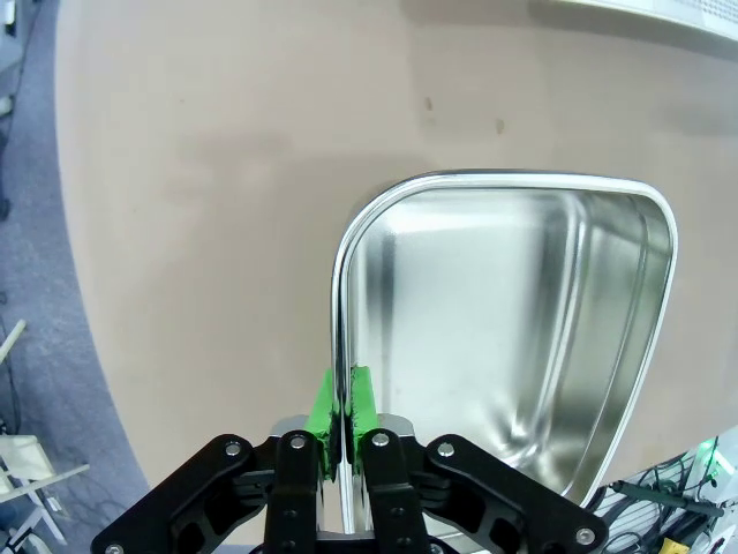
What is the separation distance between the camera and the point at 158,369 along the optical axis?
0.340 meters

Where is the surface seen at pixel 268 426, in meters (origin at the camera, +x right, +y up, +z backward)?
(-0.084, -0.127, -0.359)

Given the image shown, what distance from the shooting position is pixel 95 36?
0.261m

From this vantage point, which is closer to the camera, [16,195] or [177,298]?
[177,298]

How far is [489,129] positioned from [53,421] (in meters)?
1.906

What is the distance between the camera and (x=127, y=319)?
32.7cm

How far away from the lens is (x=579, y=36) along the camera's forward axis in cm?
27.9

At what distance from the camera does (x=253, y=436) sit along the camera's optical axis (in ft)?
1.181

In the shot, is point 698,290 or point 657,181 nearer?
point 657,181

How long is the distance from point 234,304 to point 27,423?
1845mm

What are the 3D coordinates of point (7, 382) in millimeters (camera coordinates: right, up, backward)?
(-1544, -422, -1324)

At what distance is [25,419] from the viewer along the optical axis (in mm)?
1373

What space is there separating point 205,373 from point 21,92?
153.4cm

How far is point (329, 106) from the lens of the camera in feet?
0.956

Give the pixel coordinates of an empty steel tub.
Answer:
(509, 324)

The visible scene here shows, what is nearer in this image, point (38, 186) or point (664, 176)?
point (664, 176)

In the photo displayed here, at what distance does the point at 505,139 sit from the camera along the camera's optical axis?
0.990ft

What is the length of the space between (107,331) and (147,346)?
0.042 m
